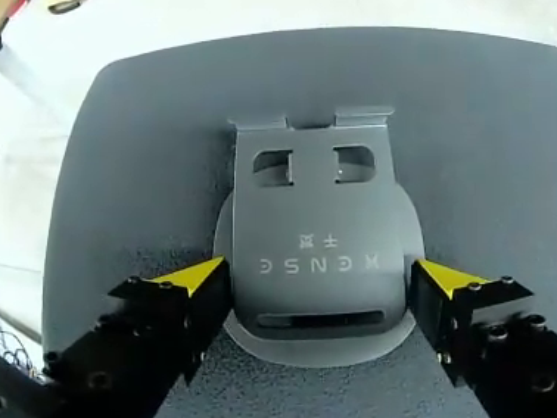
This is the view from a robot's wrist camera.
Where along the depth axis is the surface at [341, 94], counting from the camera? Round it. ~13 centimeters
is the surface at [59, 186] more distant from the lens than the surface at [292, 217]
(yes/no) yes
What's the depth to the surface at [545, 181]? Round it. ~11 centimeters
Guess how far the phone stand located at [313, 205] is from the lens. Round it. ~10 centimeters
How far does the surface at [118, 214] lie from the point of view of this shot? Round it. ~14 centimeters
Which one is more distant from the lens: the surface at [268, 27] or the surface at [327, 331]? the surface at [268, 27]
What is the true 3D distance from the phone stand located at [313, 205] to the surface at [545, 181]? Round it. ~11 centimeters
